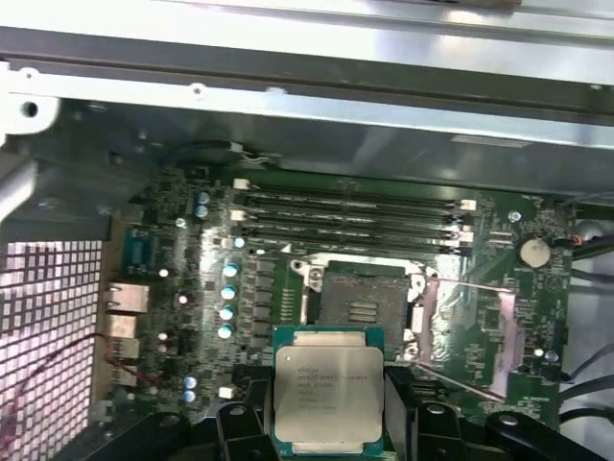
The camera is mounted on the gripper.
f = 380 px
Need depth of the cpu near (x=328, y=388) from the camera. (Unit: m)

0.150 meters.

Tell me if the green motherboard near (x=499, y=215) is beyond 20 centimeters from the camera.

Yes.

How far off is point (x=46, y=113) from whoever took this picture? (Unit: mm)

113 millimeters.

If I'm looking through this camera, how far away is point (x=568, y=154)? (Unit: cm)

16.0 centimeters.

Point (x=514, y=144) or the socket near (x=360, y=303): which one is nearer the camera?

Point (x=514, y=144).

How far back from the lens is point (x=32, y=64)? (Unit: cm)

11.1 centimeters.

